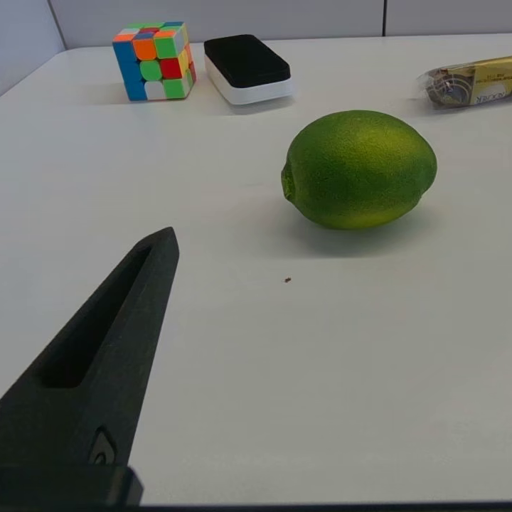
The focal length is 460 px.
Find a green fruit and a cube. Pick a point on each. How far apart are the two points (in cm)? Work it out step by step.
Green fruit: pixel (358, 176), depth: about 23.9 cm
Cube: pixel (152, 50), depth: about 40.9 cm
Gap across the image: about 22.4 cm
Depth gap = 40.9 - 23.9 = 17.0 cm
Distance = sqrt(gap across the image^2 + depth gap^2) = sqrt(22.4^2 + 17.0^2) = 28.1 cm
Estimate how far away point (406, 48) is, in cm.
54.2
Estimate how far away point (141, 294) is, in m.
0.093
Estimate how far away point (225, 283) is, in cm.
24.9
